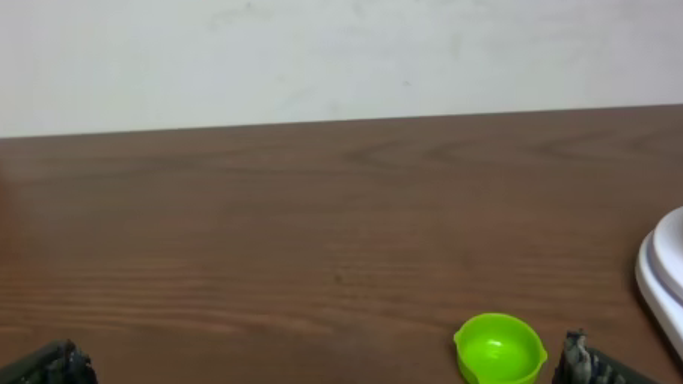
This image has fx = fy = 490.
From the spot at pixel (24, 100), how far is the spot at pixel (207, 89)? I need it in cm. Approx. 24.9 cm
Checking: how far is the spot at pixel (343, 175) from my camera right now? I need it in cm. Approx. 49.6 cm
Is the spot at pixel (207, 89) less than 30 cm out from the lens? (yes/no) No
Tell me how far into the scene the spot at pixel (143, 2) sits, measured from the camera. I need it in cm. Approx. 55.5 cm
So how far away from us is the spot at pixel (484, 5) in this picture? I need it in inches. Approx. 21.2 in
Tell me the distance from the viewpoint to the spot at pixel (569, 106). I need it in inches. Approx. 23.3 in
